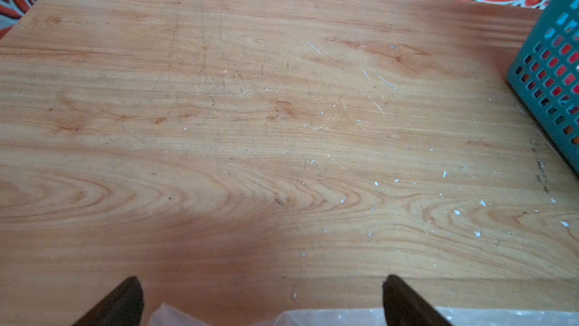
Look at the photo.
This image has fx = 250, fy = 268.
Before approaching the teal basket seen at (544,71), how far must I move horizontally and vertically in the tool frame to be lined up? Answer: Right 11.1 in, then up 1.7 in
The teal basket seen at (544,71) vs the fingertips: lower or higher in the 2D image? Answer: Higher
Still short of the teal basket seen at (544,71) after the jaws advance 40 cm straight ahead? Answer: Nope
